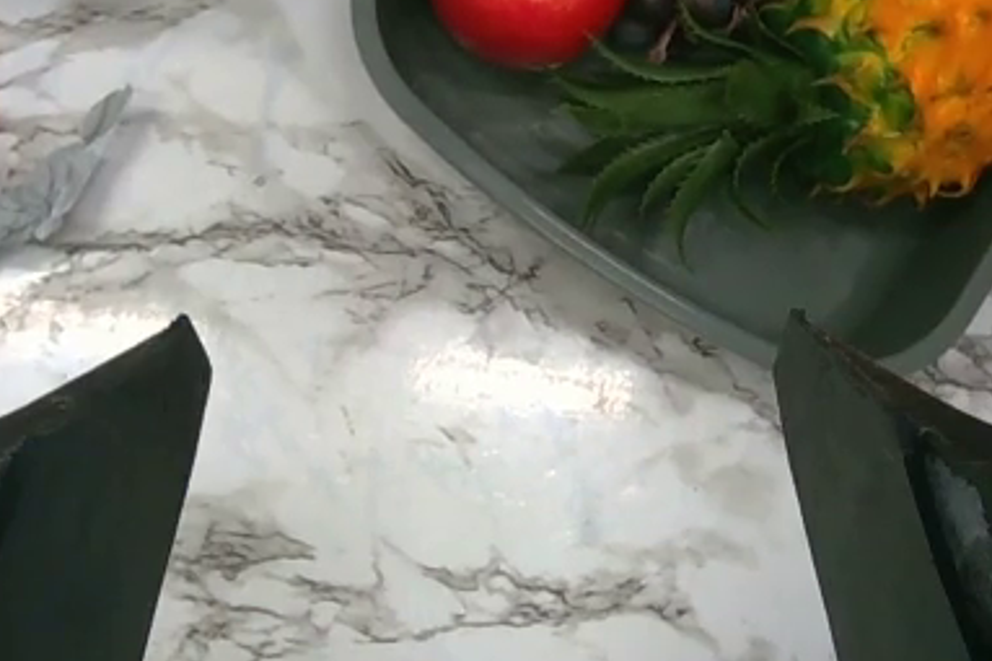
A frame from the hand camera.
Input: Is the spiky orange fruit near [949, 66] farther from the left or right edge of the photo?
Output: Left
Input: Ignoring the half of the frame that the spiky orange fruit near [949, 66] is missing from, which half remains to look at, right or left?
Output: Right
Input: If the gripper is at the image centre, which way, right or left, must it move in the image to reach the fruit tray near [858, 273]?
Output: Right
